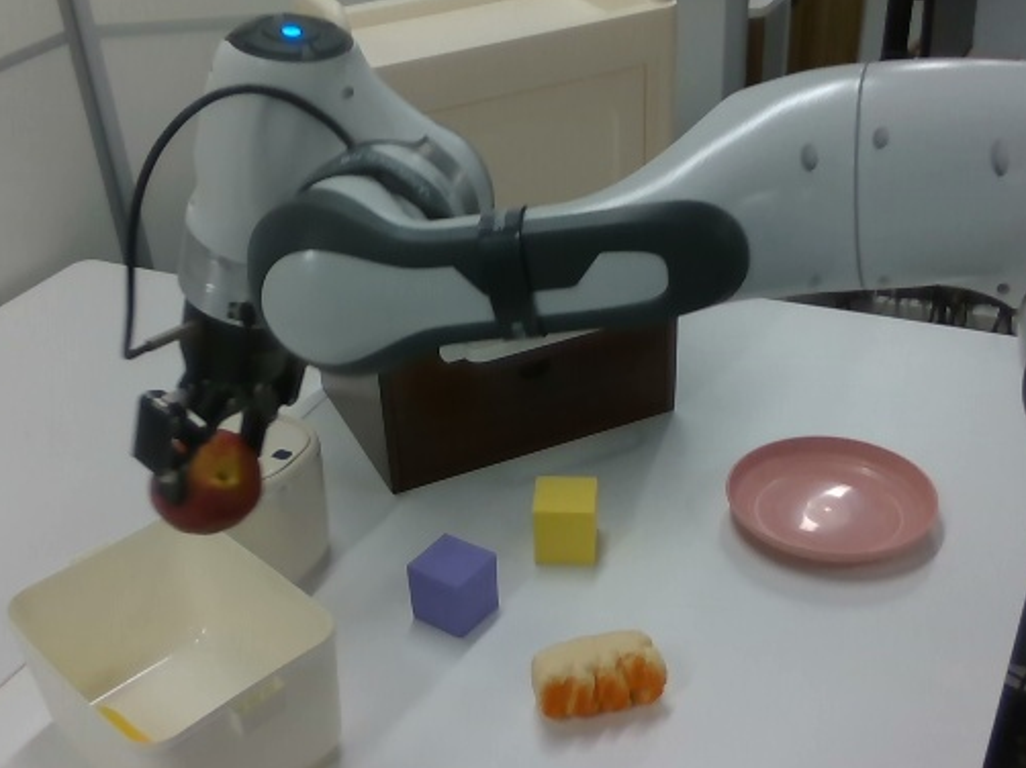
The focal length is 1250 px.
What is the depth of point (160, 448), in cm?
82.4
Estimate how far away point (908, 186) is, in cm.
56.7
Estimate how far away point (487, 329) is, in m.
0.629
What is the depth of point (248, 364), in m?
0.808
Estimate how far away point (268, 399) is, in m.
0.889
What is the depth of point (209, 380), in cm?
82.8
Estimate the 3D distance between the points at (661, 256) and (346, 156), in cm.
20.1
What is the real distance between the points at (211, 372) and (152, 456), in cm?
7.7
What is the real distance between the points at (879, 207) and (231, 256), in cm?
37.0
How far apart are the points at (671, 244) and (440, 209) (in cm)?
14.5
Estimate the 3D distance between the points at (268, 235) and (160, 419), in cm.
21.6
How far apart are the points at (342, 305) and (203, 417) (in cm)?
25.4
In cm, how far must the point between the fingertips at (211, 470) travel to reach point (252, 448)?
3.8
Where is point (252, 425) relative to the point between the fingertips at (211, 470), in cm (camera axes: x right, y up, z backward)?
2.9, 3.3, -1.0
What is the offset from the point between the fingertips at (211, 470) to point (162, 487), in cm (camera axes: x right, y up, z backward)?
-2.6, -0.9, 4.6
